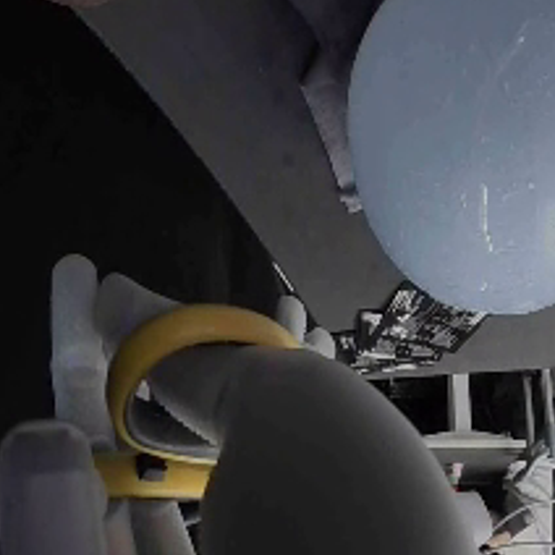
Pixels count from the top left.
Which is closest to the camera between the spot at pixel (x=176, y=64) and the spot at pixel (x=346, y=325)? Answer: the spot at pixel (x=176, y=64)
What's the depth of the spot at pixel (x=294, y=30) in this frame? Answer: 26.7cm
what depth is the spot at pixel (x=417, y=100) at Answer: 15.7cm
